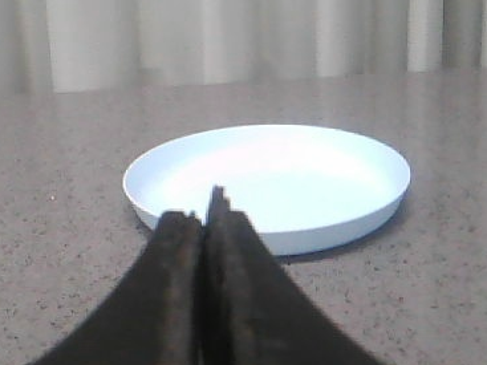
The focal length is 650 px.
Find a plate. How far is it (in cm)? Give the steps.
Pixel: (316, 187)
Edges: (124, 189), (406, 189)
Apparent size = 406 - 124 = 282 px
Actual size ≈ 17.5 cm
Distance = focal length * actual size / apparent size = 650 * 17.5 / 282 = 40.3 cm
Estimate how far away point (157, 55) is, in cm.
77.0
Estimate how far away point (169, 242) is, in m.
0.106
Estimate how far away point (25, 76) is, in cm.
78.4
